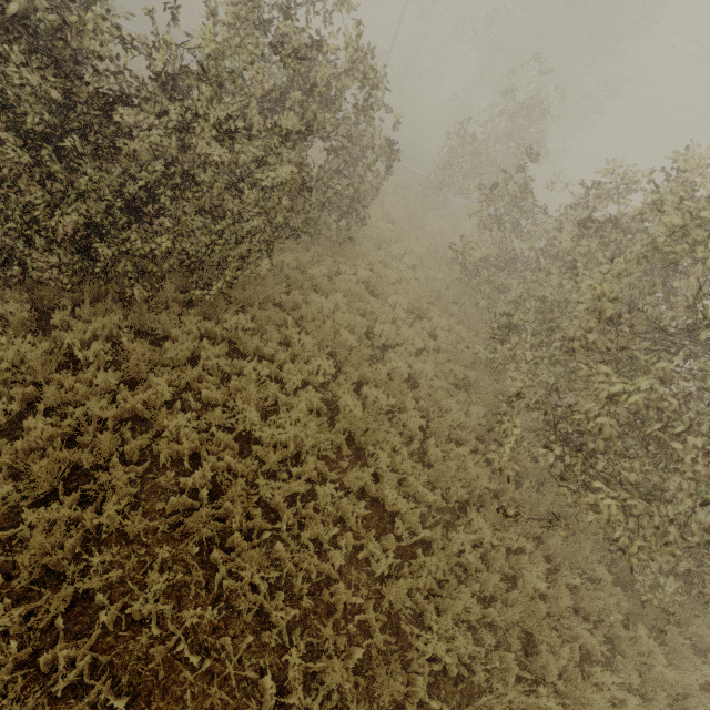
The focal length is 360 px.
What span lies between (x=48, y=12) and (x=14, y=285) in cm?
402

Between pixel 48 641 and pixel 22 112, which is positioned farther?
pixel 22 112

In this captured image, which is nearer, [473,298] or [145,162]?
[145,162]

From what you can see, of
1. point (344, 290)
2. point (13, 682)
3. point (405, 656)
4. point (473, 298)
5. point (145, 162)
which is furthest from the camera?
point (473, 298)

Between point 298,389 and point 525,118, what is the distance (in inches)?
599

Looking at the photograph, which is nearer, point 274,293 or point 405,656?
point 405,656

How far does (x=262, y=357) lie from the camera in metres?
7.28

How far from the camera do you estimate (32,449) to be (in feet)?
15.4

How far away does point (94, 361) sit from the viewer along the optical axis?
5805 millimetres

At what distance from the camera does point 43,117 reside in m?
4.40

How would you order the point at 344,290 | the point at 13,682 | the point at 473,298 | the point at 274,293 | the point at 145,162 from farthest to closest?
the point at 473,298 > the point at 344,290 > the point at 274,293 > the point at 145,162 > the point at 13,682

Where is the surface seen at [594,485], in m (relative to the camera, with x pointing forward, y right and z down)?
(4.65, 3.13, 1.71)

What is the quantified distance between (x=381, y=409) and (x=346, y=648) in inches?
152

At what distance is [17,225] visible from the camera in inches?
214

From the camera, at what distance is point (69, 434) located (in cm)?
505

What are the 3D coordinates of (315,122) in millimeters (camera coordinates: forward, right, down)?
(6324, -702, -4140)

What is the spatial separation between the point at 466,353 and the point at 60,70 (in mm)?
9265

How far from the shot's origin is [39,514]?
4367 mm

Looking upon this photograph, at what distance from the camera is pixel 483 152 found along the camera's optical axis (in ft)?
49.4

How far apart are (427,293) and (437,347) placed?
5.85 ft

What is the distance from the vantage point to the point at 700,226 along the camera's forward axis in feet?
13.0

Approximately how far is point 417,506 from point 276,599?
9.06 ft

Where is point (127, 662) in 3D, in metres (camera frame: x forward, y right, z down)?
(3.77, -2.42, 3.27)
